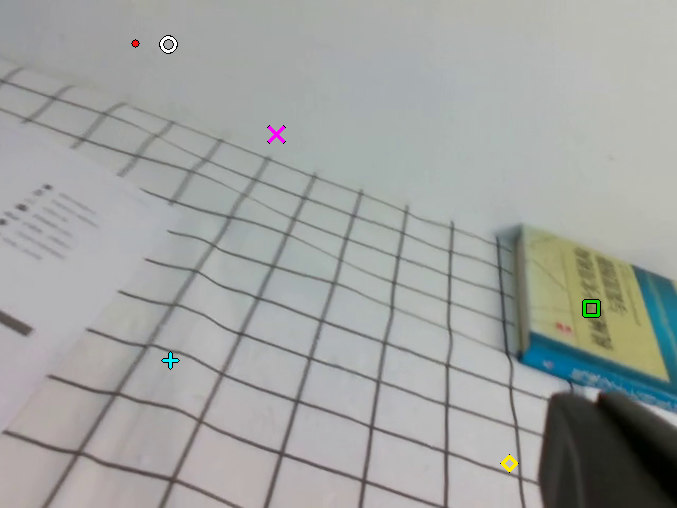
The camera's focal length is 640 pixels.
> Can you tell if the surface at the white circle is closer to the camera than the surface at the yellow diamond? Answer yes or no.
no
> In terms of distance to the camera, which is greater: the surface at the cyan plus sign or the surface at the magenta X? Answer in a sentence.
As for the surface at the cyan plus sign and the surface at the magenta X, the farther away is the surface at the magenta X.
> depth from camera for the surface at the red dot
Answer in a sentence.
The distance between the lens and the surface at the red dot is 57.7 cm.
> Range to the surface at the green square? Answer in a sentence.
The depth of the surface at the green square is 52.9 cm.
